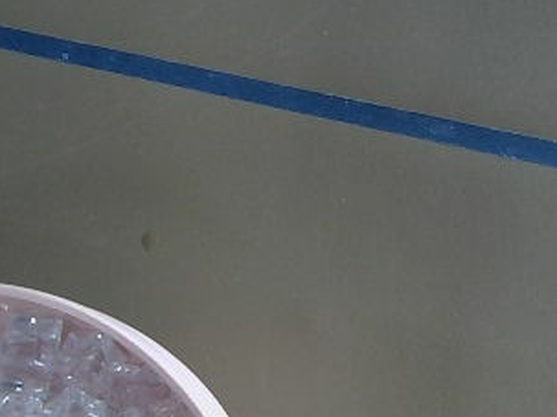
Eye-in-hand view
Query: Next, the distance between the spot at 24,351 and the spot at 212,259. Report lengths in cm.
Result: I'd say 8.4 cm.
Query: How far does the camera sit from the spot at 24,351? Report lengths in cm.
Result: The spot at 24,351 sits about 33.2 cm away.
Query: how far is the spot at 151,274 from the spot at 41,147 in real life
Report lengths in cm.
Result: That's roughly 7.7 cm.
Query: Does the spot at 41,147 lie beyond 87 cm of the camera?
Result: No.
